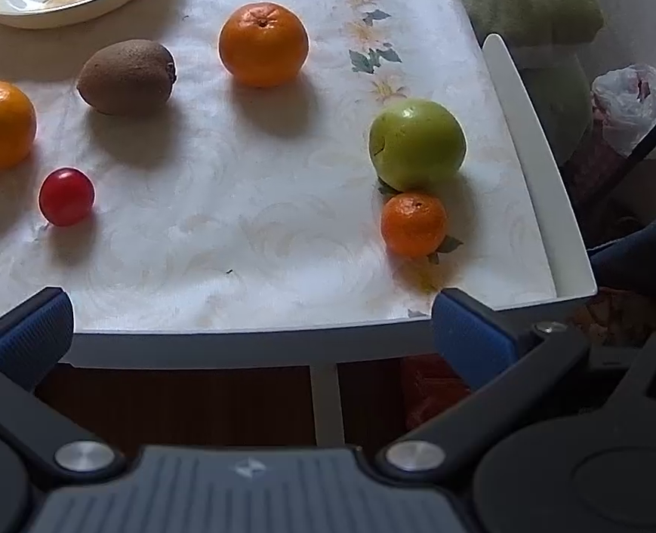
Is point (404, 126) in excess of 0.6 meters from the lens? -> no
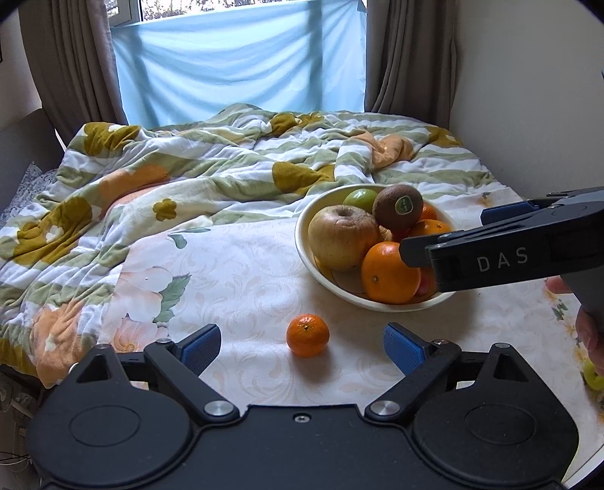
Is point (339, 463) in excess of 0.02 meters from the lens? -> yes
